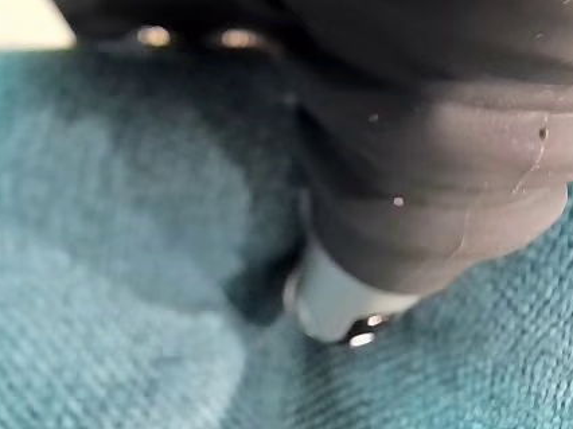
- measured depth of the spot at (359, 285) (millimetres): 72
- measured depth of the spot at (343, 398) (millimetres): 91
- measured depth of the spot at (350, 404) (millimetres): 91
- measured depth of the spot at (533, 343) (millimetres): 92
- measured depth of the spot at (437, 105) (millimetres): 53
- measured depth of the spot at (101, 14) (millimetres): 82
